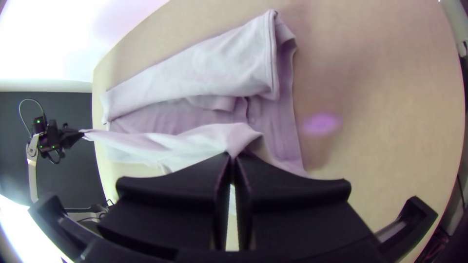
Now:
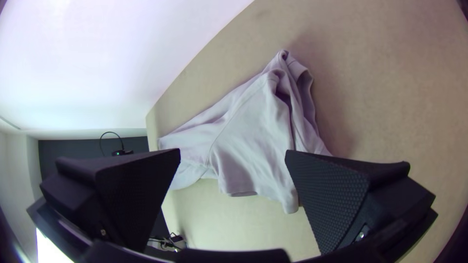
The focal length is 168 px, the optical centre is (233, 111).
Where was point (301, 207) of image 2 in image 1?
hidden
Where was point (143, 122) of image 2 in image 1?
[89, 77]
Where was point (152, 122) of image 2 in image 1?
[101, 74]
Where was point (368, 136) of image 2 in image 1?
[346, 115]
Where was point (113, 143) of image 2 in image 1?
[58, 97]
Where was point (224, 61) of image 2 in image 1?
[196, 11]
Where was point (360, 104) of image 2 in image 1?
[343, 81]
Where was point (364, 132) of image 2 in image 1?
[343, 110]
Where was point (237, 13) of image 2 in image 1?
out of view
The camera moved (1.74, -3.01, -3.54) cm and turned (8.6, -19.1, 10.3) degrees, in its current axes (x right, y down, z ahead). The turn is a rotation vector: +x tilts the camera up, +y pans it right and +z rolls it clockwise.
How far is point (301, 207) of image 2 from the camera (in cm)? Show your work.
Same point in image 1: hidden, so can't triangulate
Depth by eye: about 19.6 cm
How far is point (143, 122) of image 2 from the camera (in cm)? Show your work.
Same point in image 1: (89, 77)
Lens distortion: too large to triangulate
Depth by eye: about 102.8 cm
